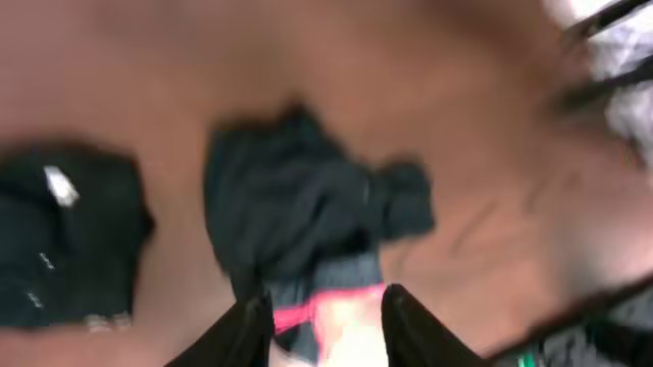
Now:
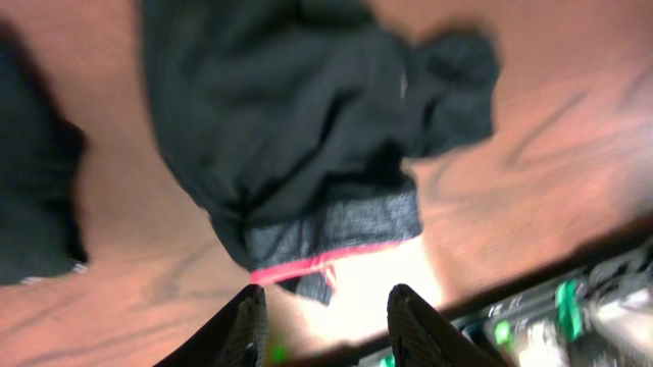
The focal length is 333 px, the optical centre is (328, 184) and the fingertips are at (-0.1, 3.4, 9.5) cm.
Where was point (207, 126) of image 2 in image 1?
[242, 211]
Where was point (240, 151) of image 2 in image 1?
[260, 226]
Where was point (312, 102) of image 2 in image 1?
[307, 197]
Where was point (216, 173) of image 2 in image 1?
[243, 243]
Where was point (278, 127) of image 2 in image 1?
[283, 214]
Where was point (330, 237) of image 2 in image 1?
[317, 286]
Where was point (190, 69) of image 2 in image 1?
[236, 179]
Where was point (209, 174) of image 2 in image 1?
[238, 244]
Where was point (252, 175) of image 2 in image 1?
[265, 246]
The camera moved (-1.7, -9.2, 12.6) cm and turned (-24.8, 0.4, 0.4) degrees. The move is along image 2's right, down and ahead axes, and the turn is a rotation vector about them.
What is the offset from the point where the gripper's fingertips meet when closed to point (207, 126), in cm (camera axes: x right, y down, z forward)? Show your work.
In image 1: (242, 211)
Lens distortion: small
Without the rotation = (242, 211) rotated by (24.8, -0.4, -0.4) degrees = (234, 62)
Parallax in y = 62 - 126 = -64 px
Pixels from centre = 62 - 184 = -122 px
Depth = (focal length * move down - pixels from centre * move ahead) / parallax = (333 * (-9.2) - (-122) * 12.6) / (-64) = (-3063.6 - (-1537.2)) / (-64) = -1526.4 / (-64) = 23.9 cm
Right of the camera = (x - centre x) * depth / focal length = (207 - 328) * 23.9 / 333 = -8.7 cm
Down from the camera = (y - centre y) * depth / focal length = (126 - 184) * 23.9 / 333 = -4.2 cm
From the fingertips = (right, down, depth) - fingertips = (-8.7, -4.2, 23.9) - (-0.1, 3.4, 9.5) = (-8.6, -7.6, 14.4) cm
Between the fingers? no
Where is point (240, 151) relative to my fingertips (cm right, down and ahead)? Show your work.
In image 1: (260, 226)
Lens distortion: small
Without the rotation = (260, 226) rotated by (24.8, -0.4, -0.4) degrees = (255, 79)
Parallax in y = 79 - 151 = -72 px
Pixels from centre = 79 - 184 = -105 px
Depth = (focal length * move down - pixels from centre * move ahead) / parallax = (333 * (-9.2) - (-105) * 12.6) / (-72) = (-3063.6 - (-1323)) / (-72) = -1740.6 / (-72) = 24.2 cm
Right of the camera = (x - centre x) * depth / focal length = (240 - 328) * 24.2 / 333 = -6.4 cm
Down from the camera = (y - centre y) * depth / focal length = (151 - 184) * 24.2 / 333 = -2.4 cm
From the fingertips = (right, down, depth) - fingertips = (-6.4, -2.4, 24.2) - (-0.1, 3.4, 9.5) = (-6.3, -5.8, 14.7) cm
Between the fingers? no
